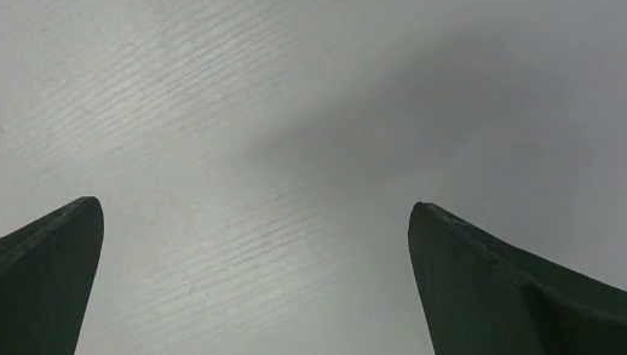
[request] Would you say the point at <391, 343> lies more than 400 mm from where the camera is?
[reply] Nope.
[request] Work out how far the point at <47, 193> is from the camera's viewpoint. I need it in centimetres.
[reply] Looks like 24.7 cm.
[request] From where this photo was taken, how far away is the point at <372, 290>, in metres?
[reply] 0.254 m from the camera.
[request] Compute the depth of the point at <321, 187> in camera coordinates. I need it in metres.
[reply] Looks like 0.243 m.
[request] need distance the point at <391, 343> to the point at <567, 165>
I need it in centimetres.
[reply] Around 11.4 cm.
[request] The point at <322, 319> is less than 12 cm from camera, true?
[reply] Nope.
